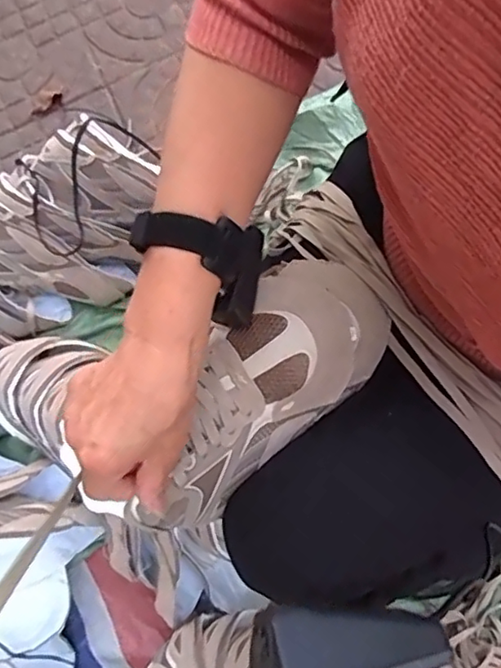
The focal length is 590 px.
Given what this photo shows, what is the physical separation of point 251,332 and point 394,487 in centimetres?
18.3

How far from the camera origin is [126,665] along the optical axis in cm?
76.6

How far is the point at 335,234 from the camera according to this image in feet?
1.515

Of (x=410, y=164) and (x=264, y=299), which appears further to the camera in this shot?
(x=264, y=299)

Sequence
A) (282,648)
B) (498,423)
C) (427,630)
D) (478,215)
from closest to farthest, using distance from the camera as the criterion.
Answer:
1. (282,648)
2. (427,630)
3. (478,215)
4. (498,423)

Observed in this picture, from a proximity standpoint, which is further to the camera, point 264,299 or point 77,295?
point 77,295

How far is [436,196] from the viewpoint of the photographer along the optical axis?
0.273 metres

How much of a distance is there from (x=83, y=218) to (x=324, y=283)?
48.1 centimetres

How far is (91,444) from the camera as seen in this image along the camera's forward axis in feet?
1.180

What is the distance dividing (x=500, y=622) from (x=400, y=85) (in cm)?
69.5

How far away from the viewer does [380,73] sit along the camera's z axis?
0.837 ft

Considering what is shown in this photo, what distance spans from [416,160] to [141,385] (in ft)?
0.661

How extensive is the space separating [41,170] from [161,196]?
0.520 metres

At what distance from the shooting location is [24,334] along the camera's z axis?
0.838m

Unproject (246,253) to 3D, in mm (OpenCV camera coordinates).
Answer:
(-2, -53, 396)

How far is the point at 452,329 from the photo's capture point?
411 mm

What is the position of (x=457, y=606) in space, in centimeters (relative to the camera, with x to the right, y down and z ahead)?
(26.6, 35.1, 71.4)

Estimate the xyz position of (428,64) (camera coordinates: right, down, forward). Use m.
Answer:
(0.070, -0.104, 0.228)

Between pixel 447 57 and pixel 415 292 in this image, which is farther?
pixel 415 292

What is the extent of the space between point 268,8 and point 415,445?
334 millimetres

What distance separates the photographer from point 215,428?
42.5 centimetres

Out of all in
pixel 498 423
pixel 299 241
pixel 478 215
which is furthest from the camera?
pixel 299 241

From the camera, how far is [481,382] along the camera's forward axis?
40.9 centimetres
